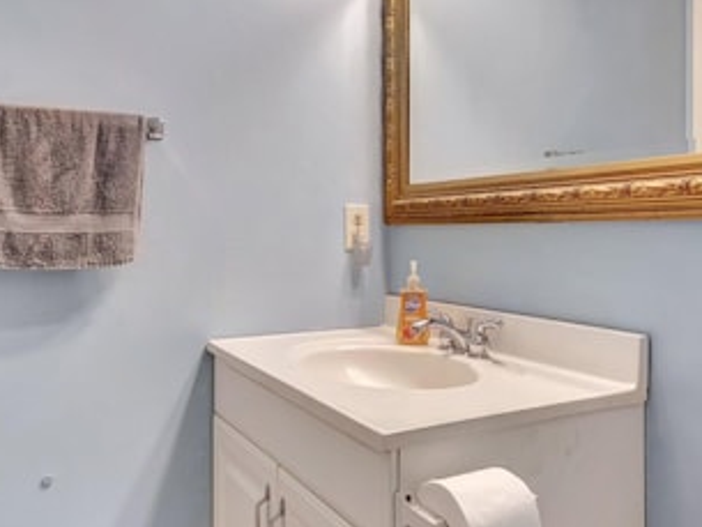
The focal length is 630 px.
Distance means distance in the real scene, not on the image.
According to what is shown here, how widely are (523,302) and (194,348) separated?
79 cm

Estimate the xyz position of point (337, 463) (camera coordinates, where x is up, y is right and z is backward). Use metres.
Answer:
(-0.32, -0.02, -1.03)

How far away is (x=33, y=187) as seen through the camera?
1331 millimetres

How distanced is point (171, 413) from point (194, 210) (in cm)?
49

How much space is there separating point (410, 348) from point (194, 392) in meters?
0.54

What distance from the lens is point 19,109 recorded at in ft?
4.31

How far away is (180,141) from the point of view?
1.54 meters

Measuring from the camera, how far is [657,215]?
1.07 meters

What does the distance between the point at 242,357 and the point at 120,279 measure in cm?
35

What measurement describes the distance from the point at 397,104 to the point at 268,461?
39.1 inches

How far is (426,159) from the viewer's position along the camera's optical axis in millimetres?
1674

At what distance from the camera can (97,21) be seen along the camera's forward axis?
56.9 inches

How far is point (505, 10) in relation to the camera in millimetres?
1453

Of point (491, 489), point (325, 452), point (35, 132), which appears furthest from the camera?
point (35, 132)

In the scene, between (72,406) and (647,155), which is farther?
(72,406)

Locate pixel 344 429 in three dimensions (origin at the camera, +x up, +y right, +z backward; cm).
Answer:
(-25, -1, -98)

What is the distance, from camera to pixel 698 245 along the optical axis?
3.35 ft

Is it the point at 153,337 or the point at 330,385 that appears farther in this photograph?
the point at 153,337

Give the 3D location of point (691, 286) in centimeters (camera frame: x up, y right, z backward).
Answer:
(-4, 57, -103)

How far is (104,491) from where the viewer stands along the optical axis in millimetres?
1502

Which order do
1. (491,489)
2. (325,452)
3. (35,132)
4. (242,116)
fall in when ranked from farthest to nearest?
(242,116) > (35,132) > (325,452) > (491,489)

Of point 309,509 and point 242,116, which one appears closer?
point 309,509

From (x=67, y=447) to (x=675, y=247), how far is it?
1.33 m
